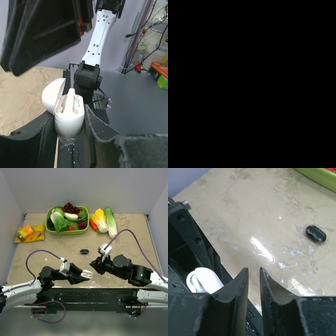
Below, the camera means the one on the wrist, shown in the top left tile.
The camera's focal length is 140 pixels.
Which one is deeper in the image, pixel 53,100 or pixel 129,102?
pixel 129,102
Which one is deeper in the image, the white charging case at 69,117 or pixel 13,123?
pixel 13,123
Which one is deeper in the image, pixel 102,45 or pixel 29,54?
pixel 102,45
Which one is deeper in the image, pixel 123,158 or pixel 95,49?
pixel 95,49
Please compute the straight-line distance between the white charging case at 69,117 and pixel 129,102. In centimeters, please. Leave out the unit.
51.0
